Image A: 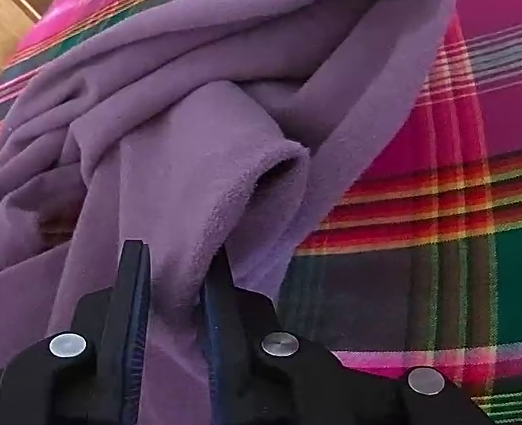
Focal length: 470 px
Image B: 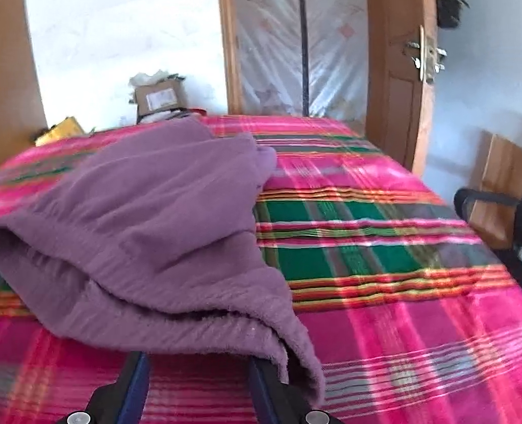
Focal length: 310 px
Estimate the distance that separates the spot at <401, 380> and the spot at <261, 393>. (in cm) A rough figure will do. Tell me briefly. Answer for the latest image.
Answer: The distance is about 10 cm.
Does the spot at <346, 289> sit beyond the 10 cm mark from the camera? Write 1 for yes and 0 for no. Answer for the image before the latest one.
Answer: 1
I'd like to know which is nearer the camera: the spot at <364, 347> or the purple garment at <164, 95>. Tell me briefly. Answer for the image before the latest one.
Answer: I'd say the spot at <364, 347>.
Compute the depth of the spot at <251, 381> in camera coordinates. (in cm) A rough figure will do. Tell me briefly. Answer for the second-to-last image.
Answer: Looks like 8 cm.
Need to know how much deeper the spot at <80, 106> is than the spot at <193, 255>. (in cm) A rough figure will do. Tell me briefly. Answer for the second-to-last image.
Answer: It's 10 cm farther away.
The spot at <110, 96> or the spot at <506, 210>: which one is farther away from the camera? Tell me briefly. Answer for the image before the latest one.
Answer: The farther one is the spot at <110, 96>.
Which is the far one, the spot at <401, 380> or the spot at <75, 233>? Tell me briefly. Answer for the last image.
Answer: The spot at <75, 233> is deeper.
